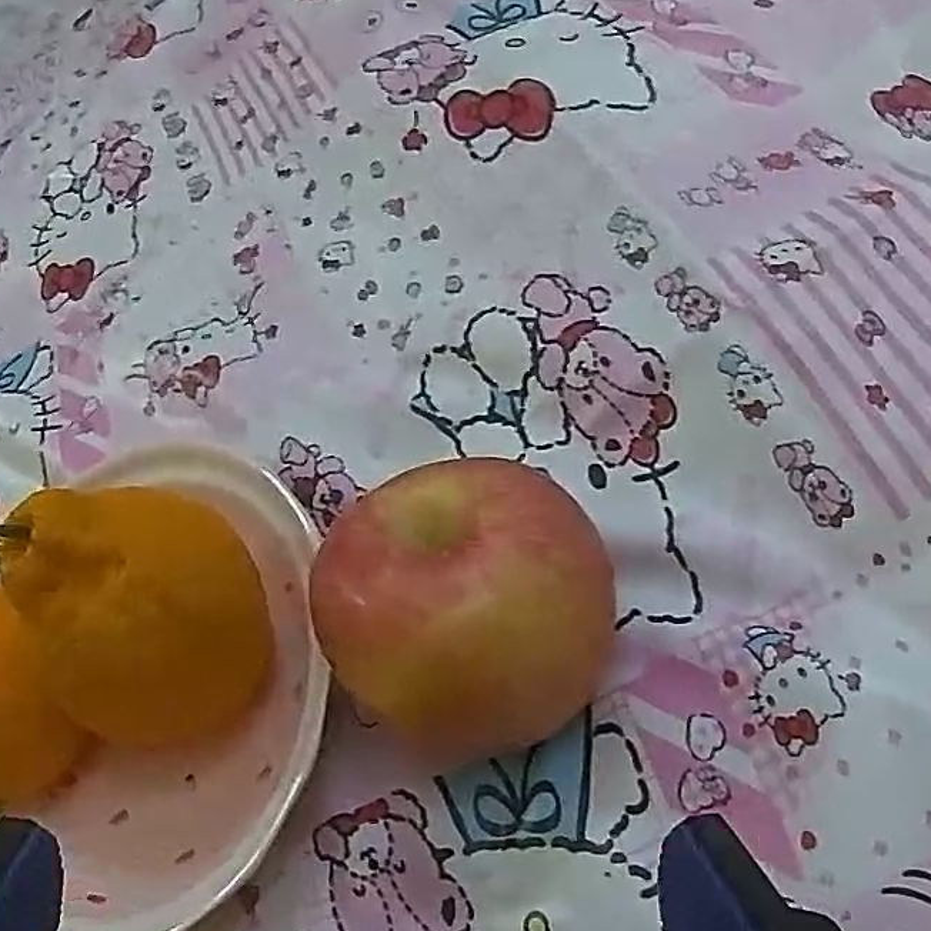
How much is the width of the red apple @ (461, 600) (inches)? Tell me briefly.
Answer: For the red apple @ (461, 600), the width is 3.0 inches.
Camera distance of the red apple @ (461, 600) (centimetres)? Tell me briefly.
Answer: The range from the camera to the red apple @ (461, 600) is 20.8 centimetres.
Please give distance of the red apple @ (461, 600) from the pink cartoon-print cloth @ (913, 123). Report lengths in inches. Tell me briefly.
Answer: The Euclidean distance from the red apple @ (461, 600) to the pink cartoon-print cloth @ (913, 123) measures 9.1 inches.
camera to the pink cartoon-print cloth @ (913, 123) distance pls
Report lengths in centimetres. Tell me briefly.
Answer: From the lens, the pink cartoon-print cloth @ (913, 123) is about 22.5 centimetres away.
